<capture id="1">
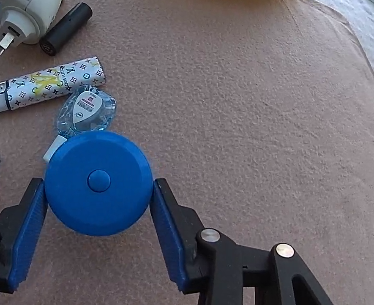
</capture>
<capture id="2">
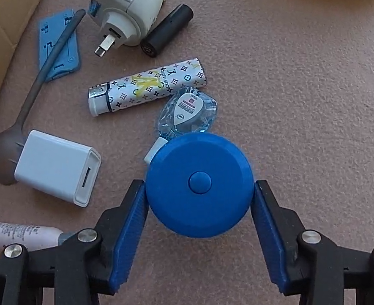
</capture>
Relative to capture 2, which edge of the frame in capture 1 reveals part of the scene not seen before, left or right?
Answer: right
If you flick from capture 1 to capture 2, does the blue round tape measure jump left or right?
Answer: right
